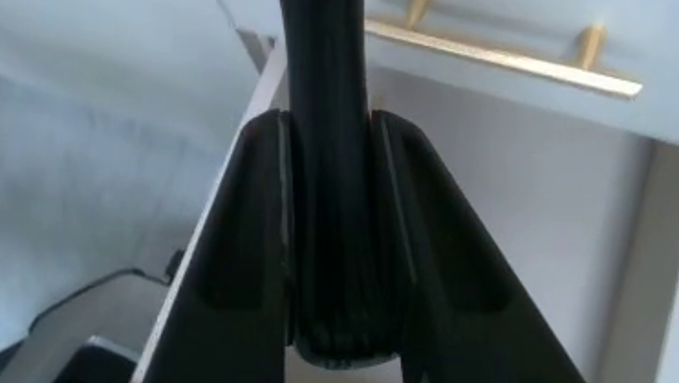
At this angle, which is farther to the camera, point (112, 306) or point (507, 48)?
point (112, 306)

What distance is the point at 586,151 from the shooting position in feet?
2.00

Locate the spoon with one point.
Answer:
(317,19)

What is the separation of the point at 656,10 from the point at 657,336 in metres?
0.28

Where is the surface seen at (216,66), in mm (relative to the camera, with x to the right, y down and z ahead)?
(-111, -112, 519)

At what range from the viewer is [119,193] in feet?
3.62

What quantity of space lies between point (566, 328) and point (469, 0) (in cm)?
38.6

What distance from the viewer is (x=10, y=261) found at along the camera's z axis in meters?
1.12

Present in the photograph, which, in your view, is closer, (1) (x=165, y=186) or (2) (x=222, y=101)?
(2) (x=222, y=101)

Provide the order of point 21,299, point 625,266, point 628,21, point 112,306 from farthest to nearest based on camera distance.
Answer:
point 21,299 > point 112,306 > point 625,266 > point 628,21

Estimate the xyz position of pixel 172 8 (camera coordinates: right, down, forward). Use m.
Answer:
(-0.125, -0.136, 0.425)

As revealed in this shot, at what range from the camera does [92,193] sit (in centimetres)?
111.2

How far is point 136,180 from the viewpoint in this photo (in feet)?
3.61

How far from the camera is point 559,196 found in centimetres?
60.4

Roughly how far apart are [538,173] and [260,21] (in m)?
0.34

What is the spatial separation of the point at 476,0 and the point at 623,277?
38.0 cm

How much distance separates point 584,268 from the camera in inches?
23.38

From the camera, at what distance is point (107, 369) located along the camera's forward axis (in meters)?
0.77
